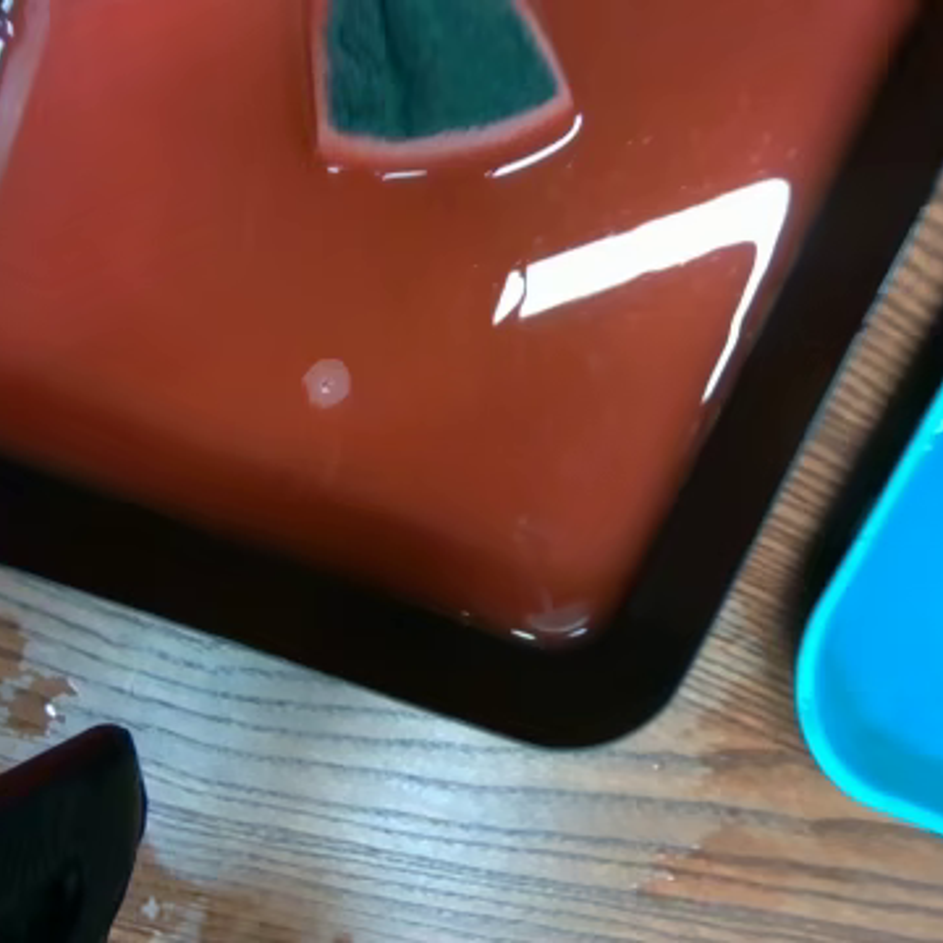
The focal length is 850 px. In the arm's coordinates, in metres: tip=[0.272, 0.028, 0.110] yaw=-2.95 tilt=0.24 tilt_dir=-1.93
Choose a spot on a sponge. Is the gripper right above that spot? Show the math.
Sponge: pixel (438, 79)
Spot straight below the gripper: (492, 497)
Gap right in the picture ≈ -0.011 m
Gap up in the picture ≈ 0.088 m
Picture right, in the arm's axes = (cos(yaw), sin(yaw)) = (cos(-2.95), sin(-2.95)) = (-0.982, -0.190)
Picture up, in the arm's axes = (-sin(yaw), cos(yaw)) = (0.190, -0.982)
Move = gap right × picture right + gap up × picture up = -0.011 × (-0.982, -0.190) + 0.088 × (0.190, -0.982) = (0.028, -0.084) m
Goal = tip + move = (0.272, 0.028) + (0.028, -0.084) = (0.300, -0.056) m
Length of the move = √(0.028² + (-0.084)²) = 0.089 m
Lined up (within 0.02 m)? 0.089 ≥ 0.02, so no
